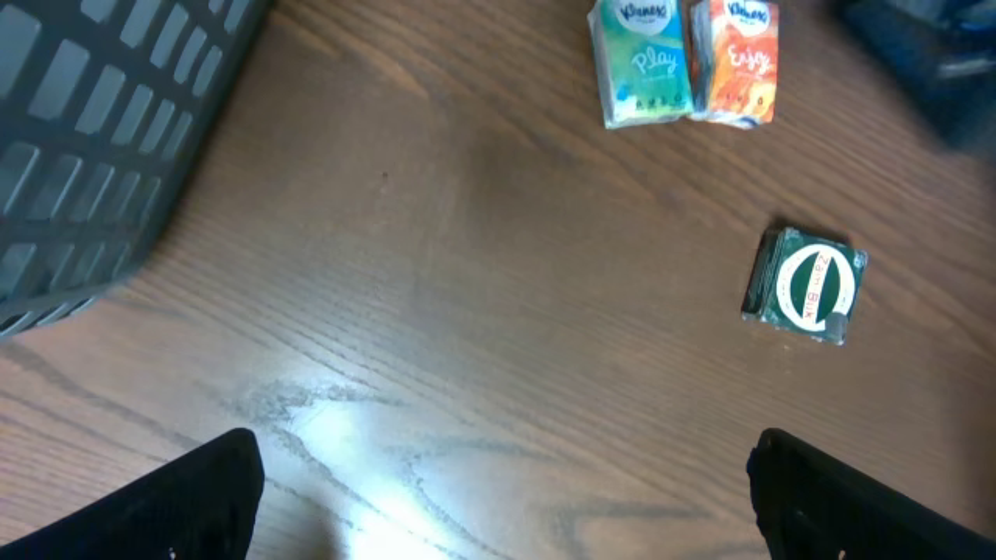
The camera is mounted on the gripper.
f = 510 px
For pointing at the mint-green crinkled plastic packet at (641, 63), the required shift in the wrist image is up.
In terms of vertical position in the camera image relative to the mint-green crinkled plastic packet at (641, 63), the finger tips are further down.
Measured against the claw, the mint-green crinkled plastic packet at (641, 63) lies right.
